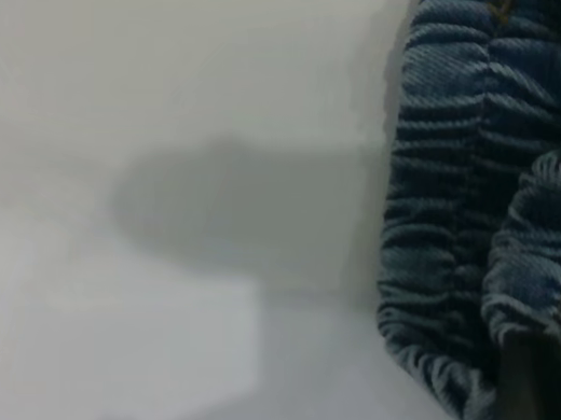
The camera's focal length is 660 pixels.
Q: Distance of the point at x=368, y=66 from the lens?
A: 18.0 centimetres
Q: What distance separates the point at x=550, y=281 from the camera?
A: 14.2 centimetres
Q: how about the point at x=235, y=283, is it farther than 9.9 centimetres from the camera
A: yes
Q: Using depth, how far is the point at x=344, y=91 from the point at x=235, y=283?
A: 6.0 centimetres
